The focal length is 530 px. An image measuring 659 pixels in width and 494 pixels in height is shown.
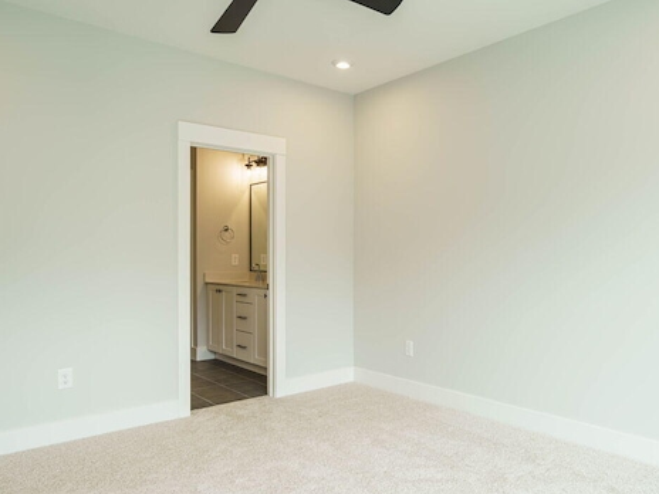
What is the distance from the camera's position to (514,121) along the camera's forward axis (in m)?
3.33

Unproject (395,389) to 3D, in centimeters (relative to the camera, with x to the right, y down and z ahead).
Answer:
(53, 114, 416)

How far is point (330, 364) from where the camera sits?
445 cm

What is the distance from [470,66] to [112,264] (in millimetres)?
2725

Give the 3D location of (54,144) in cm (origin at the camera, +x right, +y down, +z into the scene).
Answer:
(-160, -60, 323)

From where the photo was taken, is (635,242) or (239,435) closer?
(635,242)

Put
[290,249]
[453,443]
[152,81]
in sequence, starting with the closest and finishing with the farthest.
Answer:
[453,443]
[152,81]
[290,249]

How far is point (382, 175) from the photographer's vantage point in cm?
433

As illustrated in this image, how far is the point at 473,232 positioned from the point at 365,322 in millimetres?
1355

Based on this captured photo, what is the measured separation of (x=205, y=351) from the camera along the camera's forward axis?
5.68 m

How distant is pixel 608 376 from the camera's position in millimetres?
2833

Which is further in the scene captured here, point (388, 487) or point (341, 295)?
point (341, 295)

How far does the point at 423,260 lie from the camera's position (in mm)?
3961

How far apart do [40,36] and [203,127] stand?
41.4 inches

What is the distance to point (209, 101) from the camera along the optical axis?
383cm

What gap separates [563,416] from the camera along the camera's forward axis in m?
3.05

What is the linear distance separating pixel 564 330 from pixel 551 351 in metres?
0.16

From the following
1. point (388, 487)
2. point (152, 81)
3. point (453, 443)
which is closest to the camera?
point (388, 487)

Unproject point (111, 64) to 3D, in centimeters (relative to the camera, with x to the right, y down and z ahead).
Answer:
(-136, -114, 342)

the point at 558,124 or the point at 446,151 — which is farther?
the point at 446,151

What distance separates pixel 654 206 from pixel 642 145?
335mm

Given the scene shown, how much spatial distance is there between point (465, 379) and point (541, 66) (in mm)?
2148

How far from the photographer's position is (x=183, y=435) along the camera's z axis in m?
3.29
